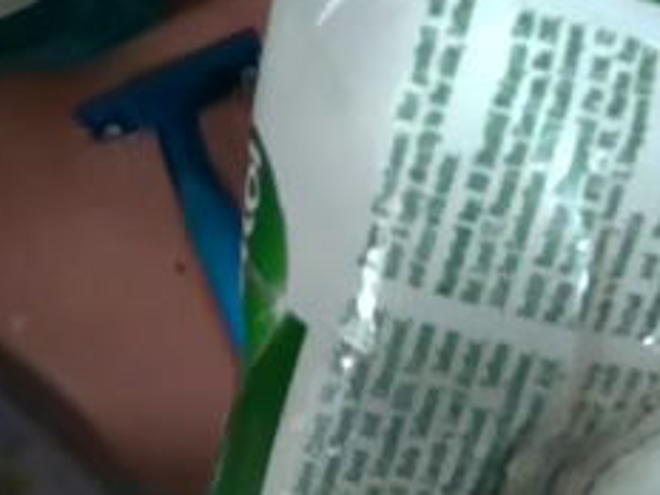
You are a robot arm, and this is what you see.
What's the straight distance from the spot at pixel (44,442) over to the spot at pixel (89,172), in mm? 57
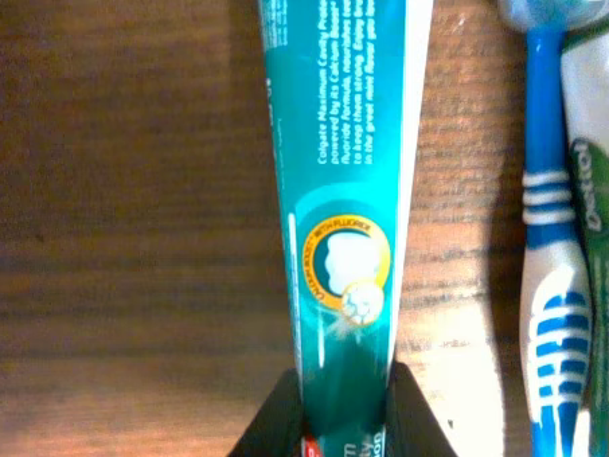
What's the straight distance from the spot at pixel (350,199) over to the spot at pixel (45,305), in mm? 75
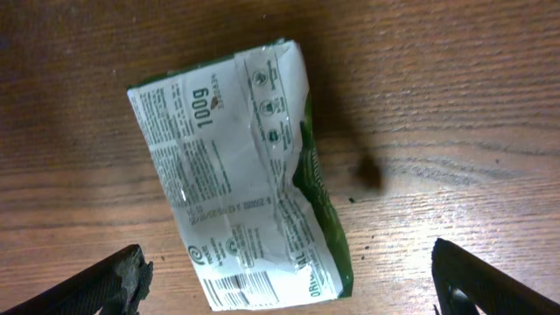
What's the straight distance from the spot at pixel (245,166) over to the spot at pixel (152,244), in mm? 78
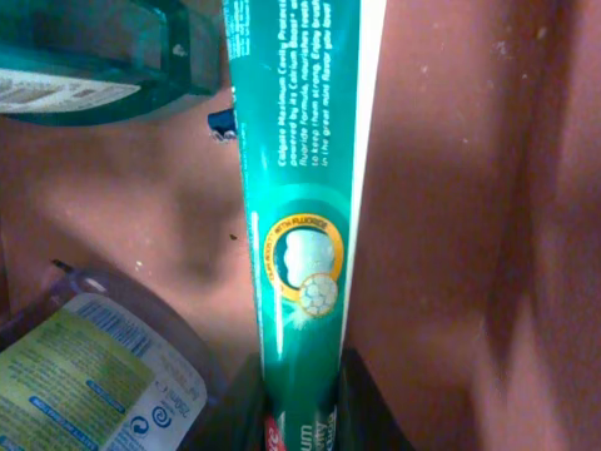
What's the straight distance from the spot at pixel (218,222) over to the spot at pixel (549,142), in mm? 108
